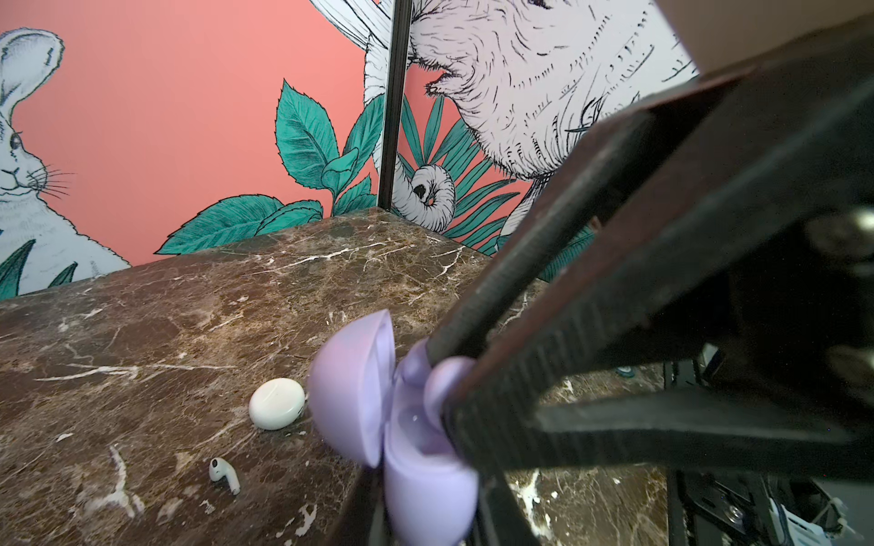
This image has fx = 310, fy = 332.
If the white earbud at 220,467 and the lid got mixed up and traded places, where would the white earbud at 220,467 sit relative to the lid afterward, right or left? right
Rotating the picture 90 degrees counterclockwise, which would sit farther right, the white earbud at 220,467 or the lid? the white earbud
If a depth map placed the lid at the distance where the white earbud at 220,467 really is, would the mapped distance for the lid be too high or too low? too high
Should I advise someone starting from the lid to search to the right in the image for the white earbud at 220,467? no
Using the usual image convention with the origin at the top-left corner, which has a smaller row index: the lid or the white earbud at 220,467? the lid
